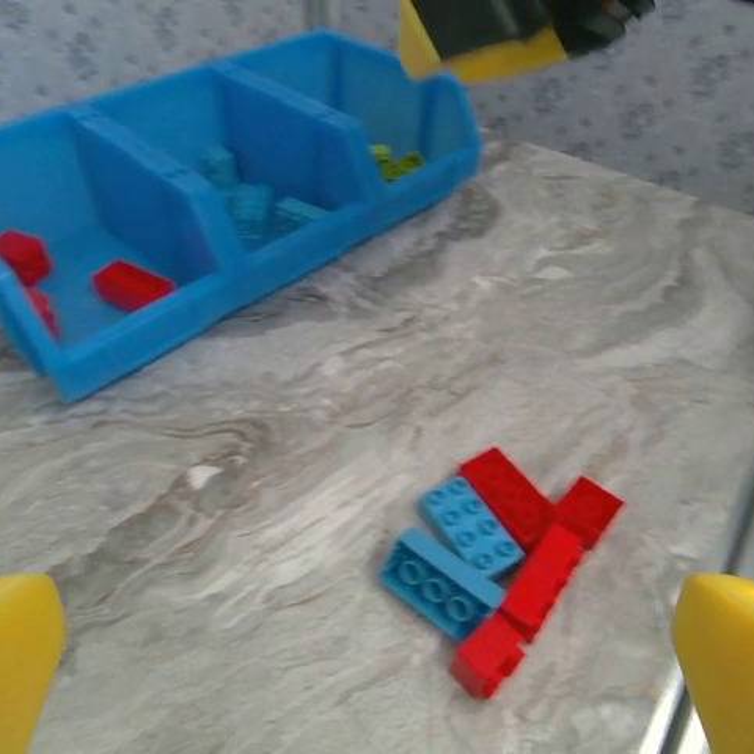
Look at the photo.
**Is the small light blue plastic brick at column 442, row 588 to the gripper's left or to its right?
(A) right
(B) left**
A

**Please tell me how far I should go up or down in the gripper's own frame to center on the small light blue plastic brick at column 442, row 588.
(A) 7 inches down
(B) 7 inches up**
A

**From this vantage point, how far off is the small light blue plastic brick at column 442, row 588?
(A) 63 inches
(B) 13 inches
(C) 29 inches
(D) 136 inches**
B

